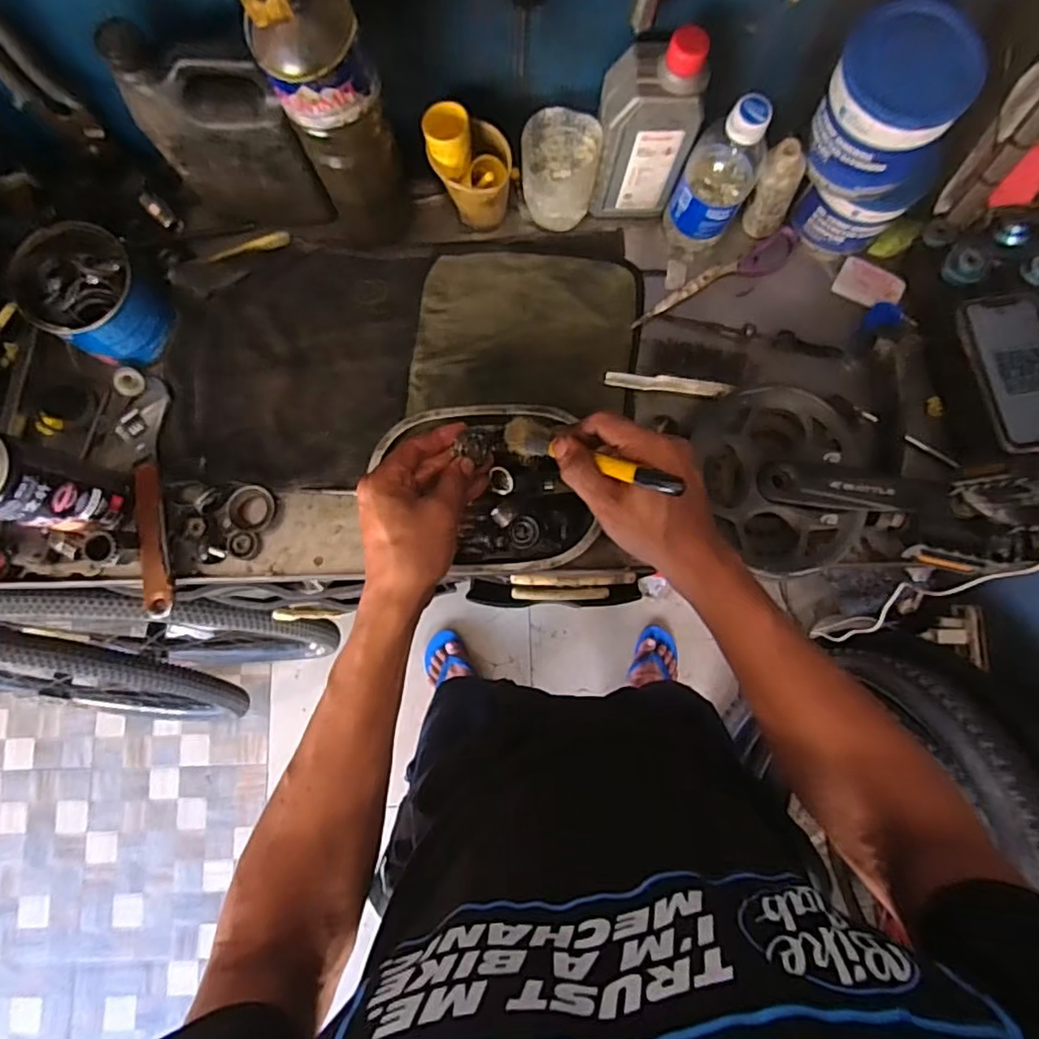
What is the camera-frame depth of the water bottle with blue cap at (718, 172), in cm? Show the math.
Edges: (758, 93), (684, 250)
Real size across the view ≈ 15.8 cm
Size in the image = √((758 − 684)² + (250 − 93)²) = 174 px
Focal length ≈ 600 px
Depth = focal length × real size ÷ size in the image = 600 × 15.8 ÷ 174 = 54.5 cm
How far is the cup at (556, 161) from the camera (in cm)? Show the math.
Edges: (566, 107), (546, 230)
Real size across the view ≈ 12.1 cm
Size in the image = √((566 − 546)² + (230 − 107)²) = 125 px
Depth = focal length × real size ÷ size in the image = 600 × 12.1 ÷ 125 = 58.1 cm
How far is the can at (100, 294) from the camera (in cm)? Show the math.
Edges: (17, 248), (172, 333)
Real size across the view ≈ 16.5 cm
Size in the image = √((172 − 17)² + (333 − 248)²) = 177 px
Depth = focal length × real size ÷ size in the image = 600 × 16.5 ÷ 177 = 55.9 cm
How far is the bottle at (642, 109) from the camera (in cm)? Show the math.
Edges: (674, 30), (658, 215)
Real size across the view ≈ 16.7 cm
Size in the image = √((674 − 658)² + (215 − 30)²) = 186 px
Depth = focal length × real size ÷ size in the image = 600 × 16.7 ÷ 186 = 53.9 cm
